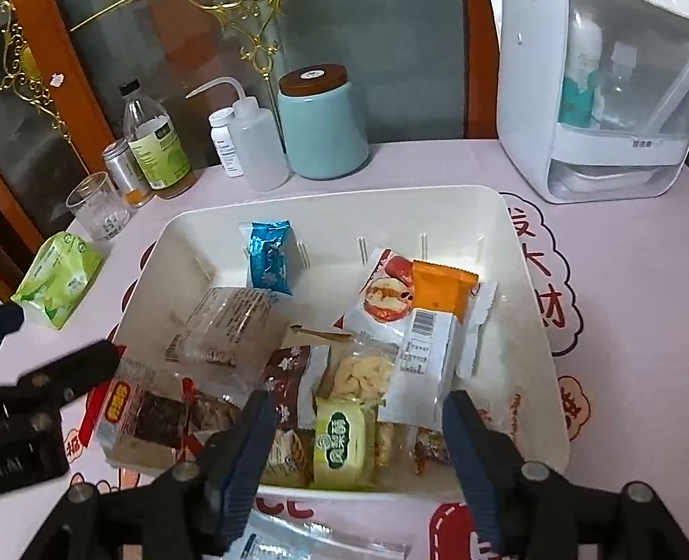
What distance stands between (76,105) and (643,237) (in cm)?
85.5

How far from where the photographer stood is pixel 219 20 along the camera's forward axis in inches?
16.35

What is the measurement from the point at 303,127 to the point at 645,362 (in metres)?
0.444

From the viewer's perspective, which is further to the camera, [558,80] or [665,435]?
[558,80]

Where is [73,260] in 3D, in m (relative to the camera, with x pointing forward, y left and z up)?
(0.422, 0.374, 0.032)

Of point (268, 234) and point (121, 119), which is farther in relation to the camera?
point (121, 119)

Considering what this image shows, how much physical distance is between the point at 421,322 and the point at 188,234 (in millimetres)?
243

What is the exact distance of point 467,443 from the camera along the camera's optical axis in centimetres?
9.0

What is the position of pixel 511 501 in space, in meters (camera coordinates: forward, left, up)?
(0.066, -0.037, -0.048)

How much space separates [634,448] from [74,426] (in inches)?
20.57

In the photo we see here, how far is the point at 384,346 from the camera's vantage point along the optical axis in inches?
11.28

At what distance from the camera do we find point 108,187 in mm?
477

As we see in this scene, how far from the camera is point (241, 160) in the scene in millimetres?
465

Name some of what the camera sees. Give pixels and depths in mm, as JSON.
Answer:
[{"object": "white appliance", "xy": [592, 79], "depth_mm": 293}, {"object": "white bin", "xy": [530, 308], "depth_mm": 222}, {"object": "teal jar", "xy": [324, 128], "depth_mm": 427}]

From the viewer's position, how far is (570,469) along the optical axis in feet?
0.704

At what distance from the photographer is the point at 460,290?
0.888ft

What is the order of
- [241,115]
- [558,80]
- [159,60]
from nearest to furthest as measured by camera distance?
[558,80]
[241,115]
[159,60]

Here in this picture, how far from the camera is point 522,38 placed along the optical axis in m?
0.295
